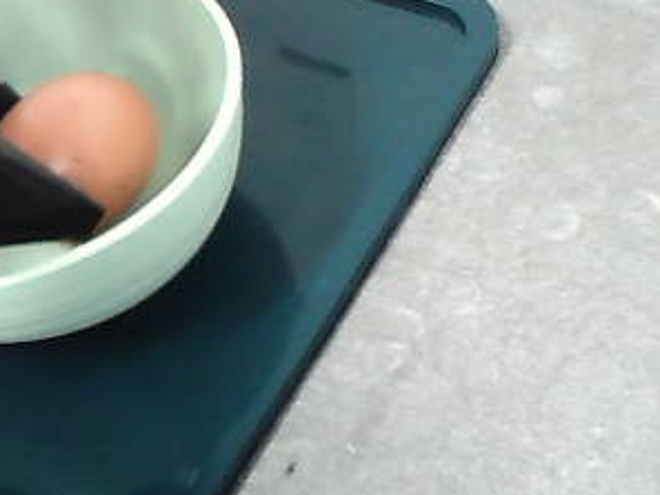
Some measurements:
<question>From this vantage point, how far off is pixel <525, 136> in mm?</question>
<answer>344</answer>
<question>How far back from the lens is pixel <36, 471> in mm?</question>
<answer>283</answer>
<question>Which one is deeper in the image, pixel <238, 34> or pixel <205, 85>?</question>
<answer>pixel <238, 34></answer>
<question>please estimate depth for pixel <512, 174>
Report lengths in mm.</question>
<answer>335</answer>
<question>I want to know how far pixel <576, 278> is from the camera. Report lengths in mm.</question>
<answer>306</answer>
